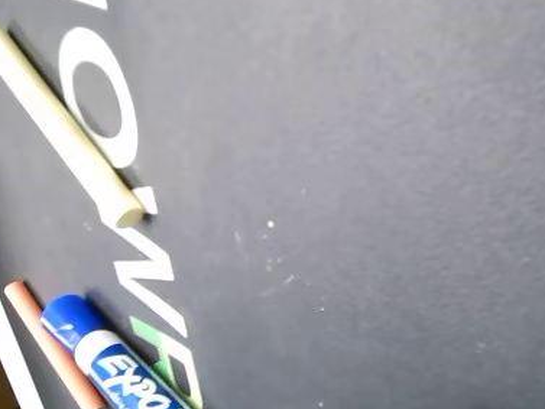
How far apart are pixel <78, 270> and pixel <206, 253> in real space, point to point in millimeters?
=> 97
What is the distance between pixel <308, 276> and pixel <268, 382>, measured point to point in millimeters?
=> 43
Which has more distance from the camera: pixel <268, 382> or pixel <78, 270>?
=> pixel <78, 270>
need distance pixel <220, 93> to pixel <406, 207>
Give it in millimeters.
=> 49
